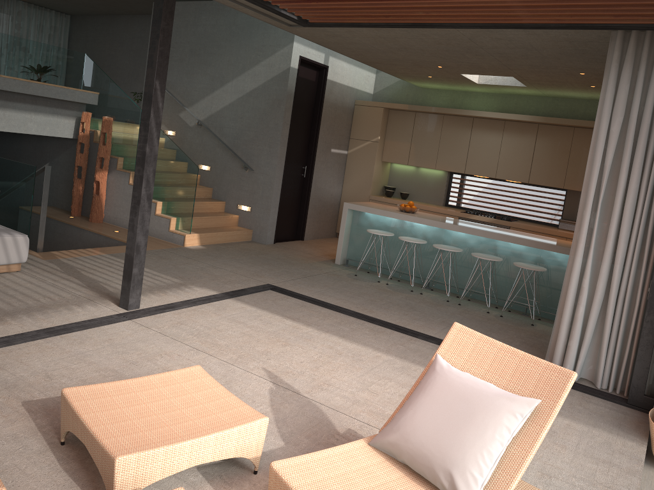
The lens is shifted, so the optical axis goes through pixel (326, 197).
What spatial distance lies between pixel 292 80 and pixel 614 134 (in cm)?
514

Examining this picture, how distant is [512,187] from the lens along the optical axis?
9.55 m

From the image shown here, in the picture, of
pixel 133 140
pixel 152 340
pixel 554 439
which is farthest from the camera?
pixel 133 140

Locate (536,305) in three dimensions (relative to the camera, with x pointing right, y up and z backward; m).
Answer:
(2.46, -1.27, -6.61)

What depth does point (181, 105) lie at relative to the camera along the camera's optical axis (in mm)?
9854

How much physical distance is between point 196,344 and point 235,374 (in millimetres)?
588

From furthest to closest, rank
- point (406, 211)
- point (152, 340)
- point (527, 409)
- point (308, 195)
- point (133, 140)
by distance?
point (308, 195) → point (133, 140) → point (406, 211) → point (152, 340) → point (527, 409)

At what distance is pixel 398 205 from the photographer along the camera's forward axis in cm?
787

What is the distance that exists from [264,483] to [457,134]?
7616 millimetres

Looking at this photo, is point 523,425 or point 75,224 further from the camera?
point 75,224

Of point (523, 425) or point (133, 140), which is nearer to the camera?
point (523, 425)

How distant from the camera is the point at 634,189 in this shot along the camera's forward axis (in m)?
4.50

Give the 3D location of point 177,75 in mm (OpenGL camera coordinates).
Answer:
(-2628, 2144, -9904)

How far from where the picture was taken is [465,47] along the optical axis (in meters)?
6.25

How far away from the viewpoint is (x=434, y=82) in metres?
9.34

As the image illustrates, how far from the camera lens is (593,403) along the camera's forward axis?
4.36 m

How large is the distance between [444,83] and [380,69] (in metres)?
1.21

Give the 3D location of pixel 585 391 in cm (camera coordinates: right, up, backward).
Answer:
(208, -156, -455)

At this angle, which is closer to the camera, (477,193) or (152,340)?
(152,340)

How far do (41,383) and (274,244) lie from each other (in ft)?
18.6

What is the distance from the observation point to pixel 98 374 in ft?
12.0

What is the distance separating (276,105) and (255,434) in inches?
257

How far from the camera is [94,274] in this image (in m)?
5.83
